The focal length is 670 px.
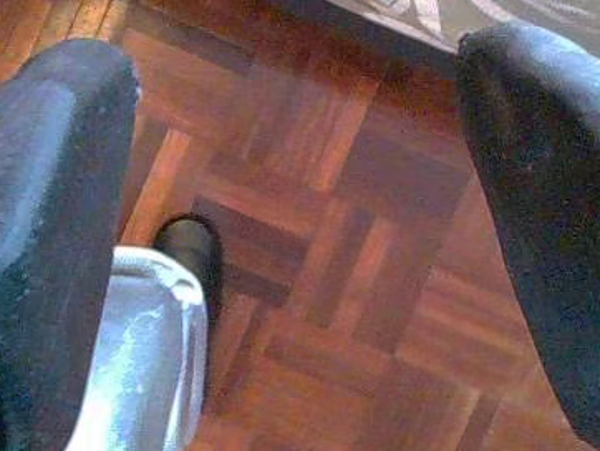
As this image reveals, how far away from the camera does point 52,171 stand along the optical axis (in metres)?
0.062

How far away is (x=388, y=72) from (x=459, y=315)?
26.8cm

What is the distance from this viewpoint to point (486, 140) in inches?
3.59

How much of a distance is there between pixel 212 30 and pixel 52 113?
0.607 m

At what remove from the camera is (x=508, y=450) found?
2.437 feet

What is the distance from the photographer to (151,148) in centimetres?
65.5

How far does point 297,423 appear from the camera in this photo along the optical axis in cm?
71.4

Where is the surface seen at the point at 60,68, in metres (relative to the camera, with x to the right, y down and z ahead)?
(-0.028, -0.018, 0.075)

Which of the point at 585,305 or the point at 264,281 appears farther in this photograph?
the point at 264,281

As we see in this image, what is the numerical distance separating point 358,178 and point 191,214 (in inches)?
6.87

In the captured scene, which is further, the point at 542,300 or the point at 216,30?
the point at 216,30

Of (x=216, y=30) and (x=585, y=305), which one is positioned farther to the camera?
(x=216, y=30)

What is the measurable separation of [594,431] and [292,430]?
0.672 metres

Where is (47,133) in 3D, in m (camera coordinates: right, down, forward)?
(-0.025, -0.009, 0.065)

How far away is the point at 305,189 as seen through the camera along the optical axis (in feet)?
2.225

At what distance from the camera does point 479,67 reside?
8.9 cm

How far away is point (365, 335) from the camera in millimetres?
708

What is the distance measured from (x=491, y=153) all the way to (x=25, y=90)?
0.195 ft

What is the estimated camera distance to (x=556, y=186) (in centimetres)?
7.3

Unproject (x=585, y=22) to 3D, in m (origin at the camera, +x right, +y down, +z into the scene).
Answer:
(0.152, -0.108, 0.343)
